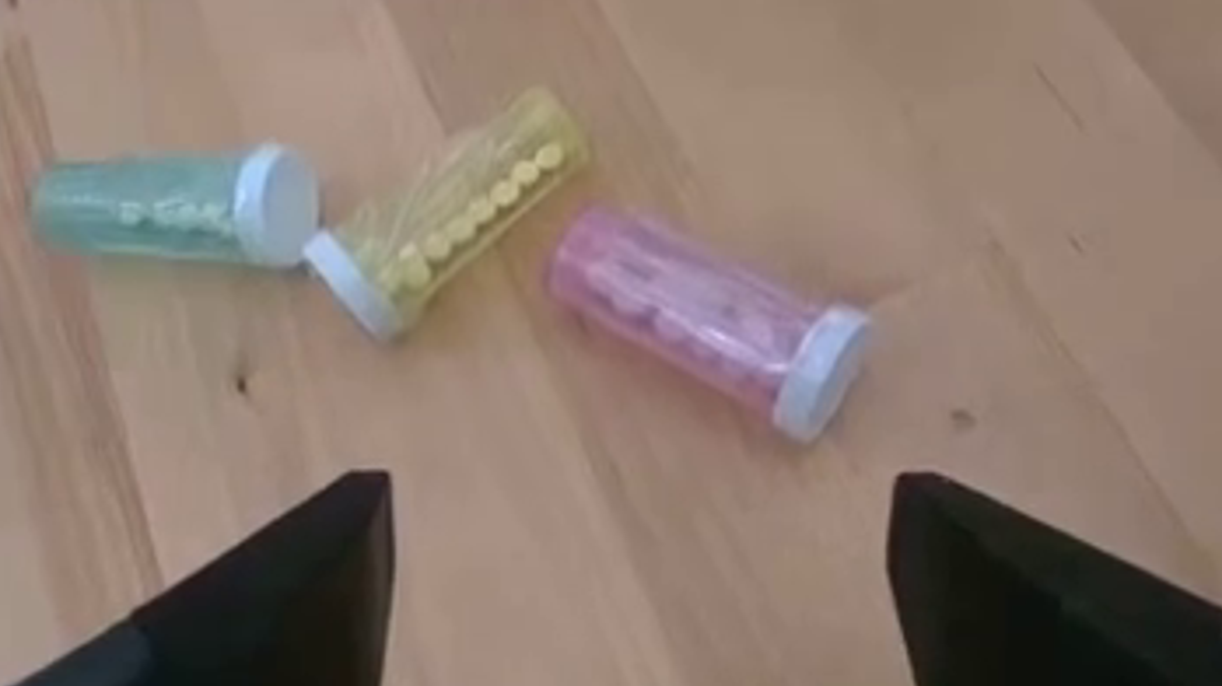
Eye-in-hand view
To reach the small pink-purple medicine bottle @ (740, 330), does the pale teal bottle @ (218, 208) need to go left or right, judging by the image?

right

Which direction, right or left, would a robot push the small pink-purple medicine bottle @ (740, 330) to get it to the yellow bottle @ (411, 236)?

left

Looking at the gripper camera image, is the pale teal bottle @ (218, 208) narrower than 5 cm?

yes

